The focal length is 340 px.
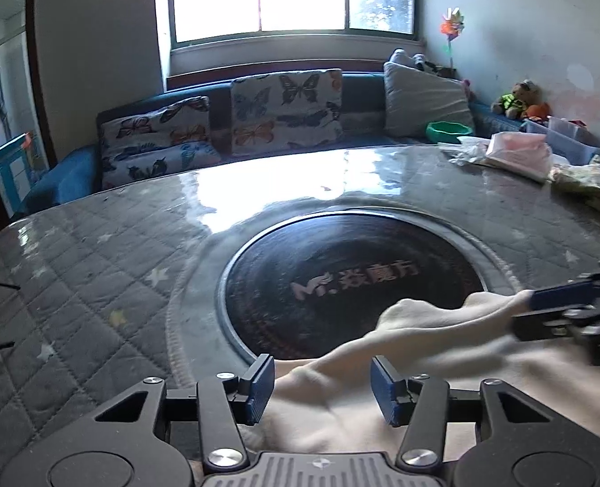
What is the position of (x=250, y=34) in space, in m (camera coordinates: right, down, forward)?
(-0.406, -1.651, 2.218)

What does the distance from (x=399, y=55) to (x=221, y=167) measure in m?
1.887

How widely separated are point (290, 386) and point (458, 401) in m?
0.106

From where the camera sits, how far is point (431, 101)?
5.853 feet

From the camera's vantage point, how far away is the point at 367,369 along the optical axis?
180 millimetres

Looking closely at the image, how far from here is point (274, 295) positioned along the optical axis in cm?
27.1

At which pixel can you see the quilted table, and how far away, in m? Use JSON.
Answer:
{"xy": [97, 258], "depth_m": 0.333}

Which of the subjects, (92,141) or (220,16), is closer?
(92,141)

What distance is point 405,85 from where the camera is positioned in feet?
5.819

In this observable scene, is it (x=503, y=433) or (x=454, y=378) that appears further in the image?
(x=454, y=378)

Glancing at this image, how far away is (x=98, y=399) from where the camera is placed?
181 mm

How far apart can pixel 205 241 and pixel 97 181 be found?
1471mm

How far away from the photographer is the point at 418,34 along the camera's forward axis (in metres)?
2.423

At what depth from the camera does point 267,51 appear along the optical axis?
219.4 cm

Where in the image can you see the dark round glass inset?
(353,280)

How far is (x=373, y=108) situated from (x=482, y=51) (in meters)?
0.999

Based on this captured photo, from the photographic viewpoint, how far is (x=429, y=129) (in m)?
1.620

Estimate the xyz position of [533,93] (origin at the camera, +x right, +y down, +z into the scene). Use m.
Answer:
(1.380, -0.969, 1.494)
